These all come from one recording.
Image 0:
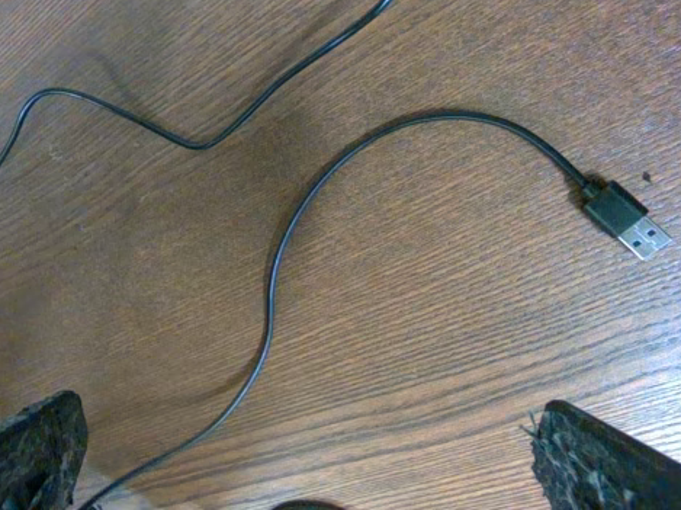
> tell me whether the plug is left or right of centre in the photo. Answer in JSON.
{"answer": "right"}
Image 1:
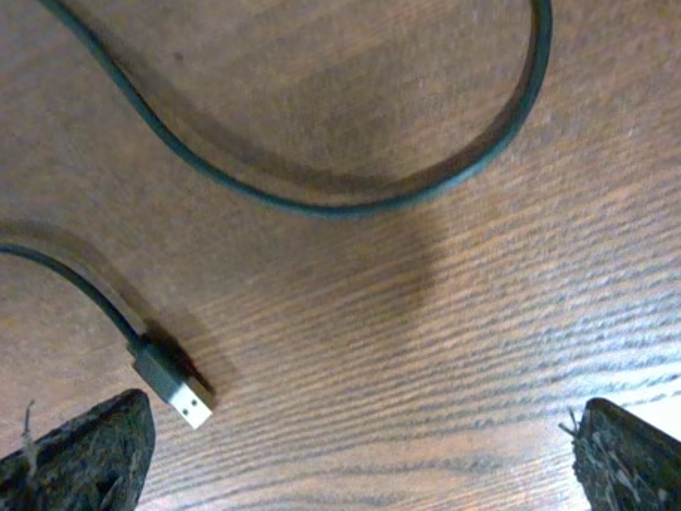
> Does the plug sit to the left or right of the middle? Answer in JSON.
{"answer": "left"}
